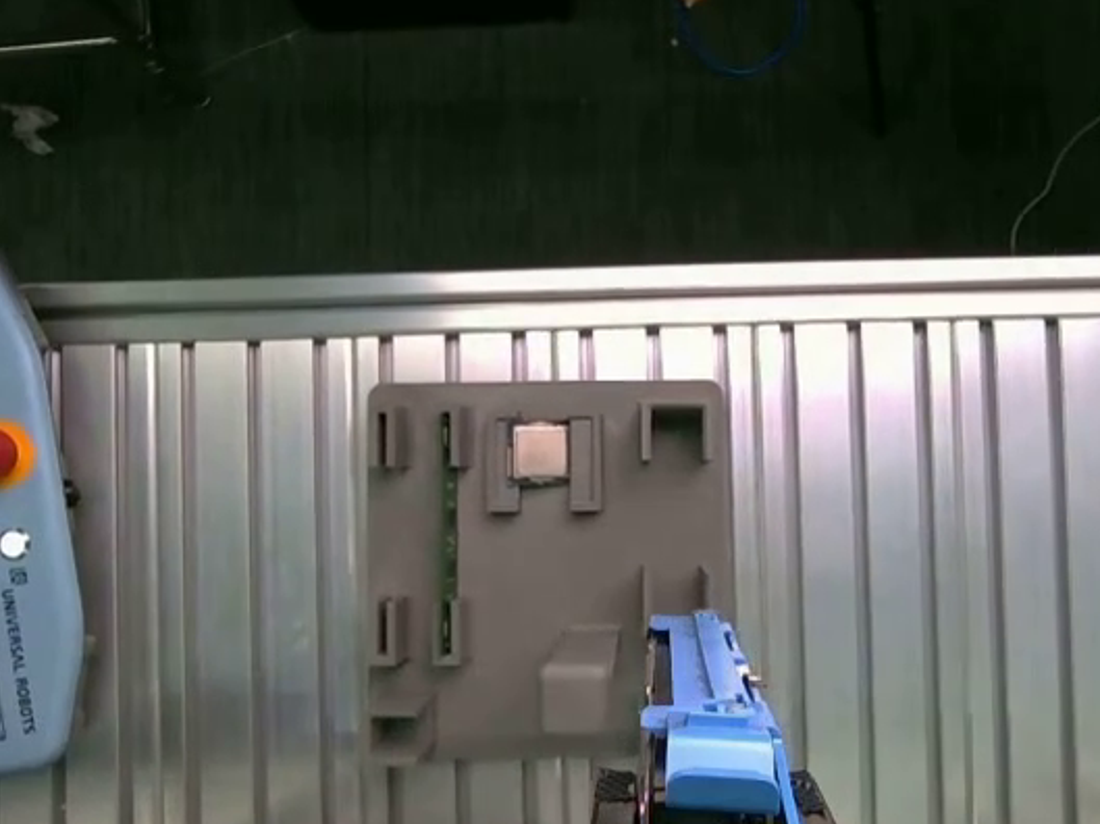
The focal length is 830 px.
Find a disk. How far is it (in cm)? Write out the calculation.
Location: (710, 729)
Opposite edges: (645, 778), (791, 778)
Size in pixels = 791 - 645 = 146 px
Actual size ≈ 2.3 cm
Distance = focal length × actual size / size in pixels = 830 × 2.3 / 146 = 13.1 cm
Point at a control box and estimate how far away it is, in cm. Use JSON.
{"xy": [23, 573], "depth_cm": 44.2}
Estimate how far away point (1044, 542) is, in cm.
48.7
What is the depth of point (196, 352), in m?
0.48
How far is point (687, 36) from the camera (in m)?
1.31
